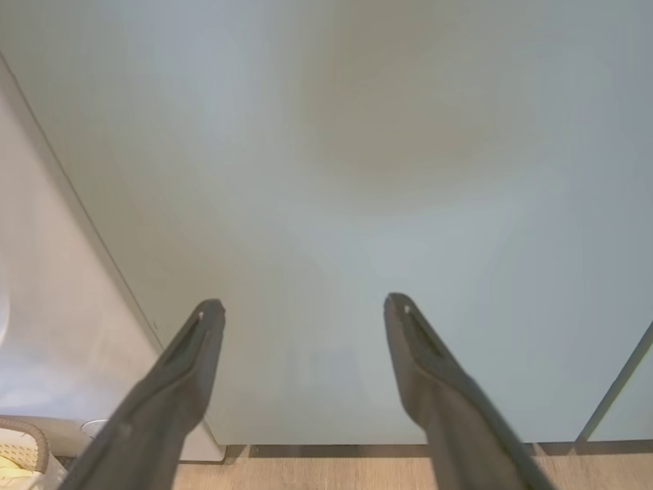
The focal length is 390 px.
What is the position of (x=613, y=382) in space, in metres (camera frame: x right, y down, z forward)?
(0.268, 0.129, 0.367)

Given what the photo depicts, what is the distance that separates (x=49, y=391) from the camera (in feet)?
1.294

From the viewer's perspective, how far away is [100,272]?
0.933ft

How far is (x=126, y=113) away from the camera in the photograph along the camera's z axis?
8.42 inches

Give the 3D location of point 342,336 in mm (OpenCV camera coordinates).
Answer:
(13, 78, 328)

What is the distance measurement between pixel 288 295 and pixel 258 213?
3.00 inches

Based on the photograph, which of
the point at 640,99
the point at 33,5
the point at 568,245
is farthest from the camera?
the point at 568,245

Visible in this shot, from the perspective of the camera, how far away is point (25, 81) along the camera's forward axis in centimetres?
20.1

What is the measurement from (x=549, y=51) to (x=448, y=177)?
79 millimetres

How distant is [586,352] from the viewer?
13.33 inches

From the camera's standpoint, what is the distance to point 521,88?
209 mm

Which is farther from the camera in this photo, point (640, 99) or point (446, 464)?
point (640, 99)

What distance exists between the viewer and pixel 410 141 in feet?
0.741

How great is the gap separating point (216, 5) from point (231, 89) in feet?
0.128

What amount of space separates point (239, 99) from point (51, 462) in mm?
461

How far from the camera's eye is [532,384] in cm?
36.9

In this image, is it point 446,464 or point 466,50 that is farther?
point 466,50

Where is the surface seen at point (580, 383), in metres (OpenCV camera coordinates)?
(0.237, 0.130, 0.368)

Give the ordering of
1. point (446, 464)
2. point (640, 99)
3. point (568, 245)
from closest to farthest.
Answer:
1. point (446, 464)
2. point (640, 99)
3. point (568, 245)

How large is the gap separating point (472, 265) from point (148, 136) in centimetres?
22.8

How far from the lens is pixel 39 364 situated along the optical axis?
0.364 meters

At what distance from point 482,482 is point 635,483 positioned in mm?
598

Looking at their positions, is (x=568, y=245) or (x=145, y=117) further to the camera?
(x=568, y=245)
